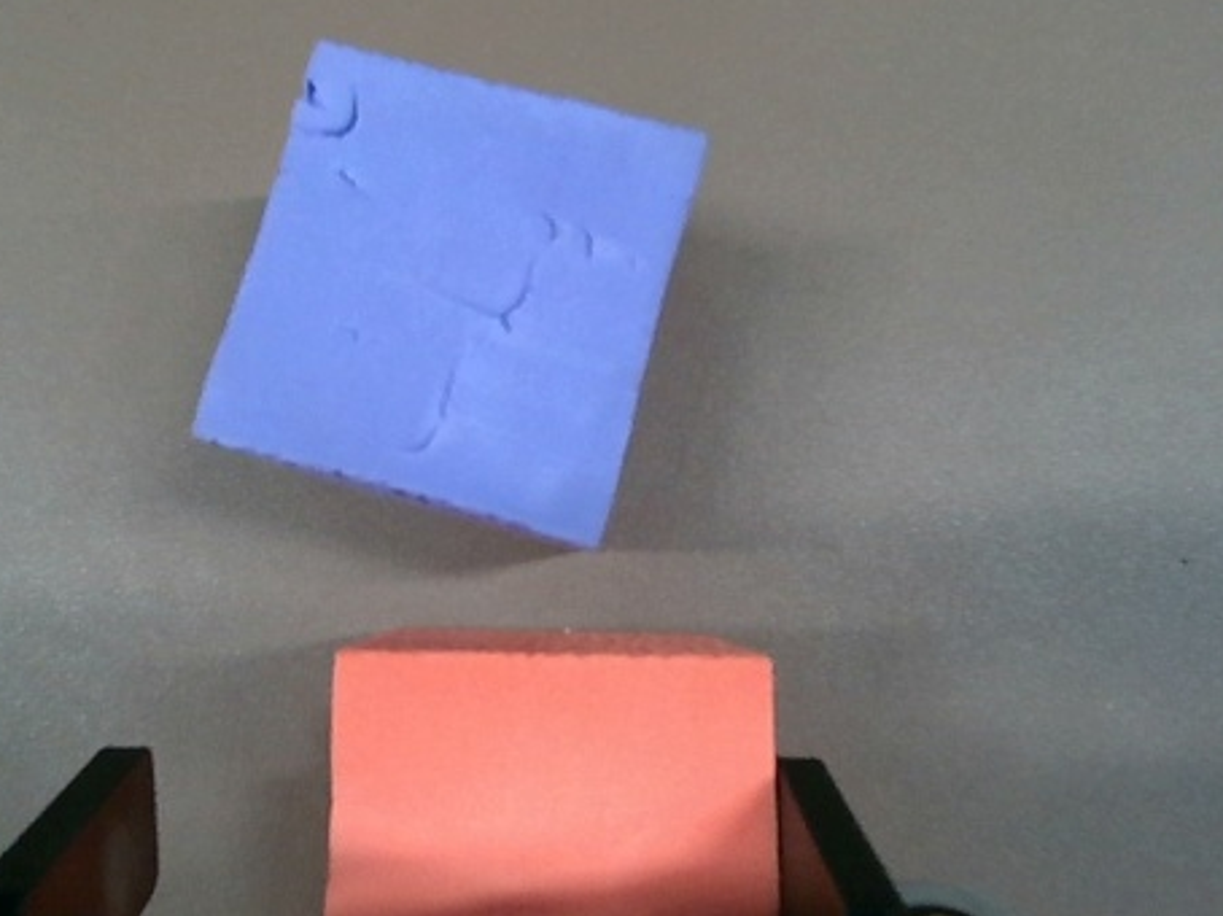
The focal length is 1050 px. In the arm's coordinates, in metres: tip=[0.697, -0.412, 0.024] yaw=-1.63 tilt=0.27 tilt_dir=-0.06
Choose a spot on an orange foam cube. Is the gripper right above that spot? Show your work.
Orange foam cube: at (553, 833)
Spot straight below the gripper: (462, 807)
Offset right in the image: about 0.014 m
Offset up in the image: about 0.002 m
Image right, in the arm's axes = (cos(yaw), sin(yaw)) = (cos(-1.63), sin(-1.63)) = (-0.059, -0.998)
Image up, in the arm's axes = (-sin(yaw), cos(yaw)) = (0.998, -0.059)
Move = offset right * image right + offset up * image up = 0.014 * (-0.059, -0.998) + 0.002 * (0.998, -0.059) = (0.001, -0.014) m
New position = tip + move = (0.697, -0.412) + (0.001, -0.014) = (0.698, -0.426) m
Length of the move = sqrt(0.001^2 + (-0.014)^2) = 0.014 m
Lined up (within 0.02 m)? 0.014 < 0.02, so yes
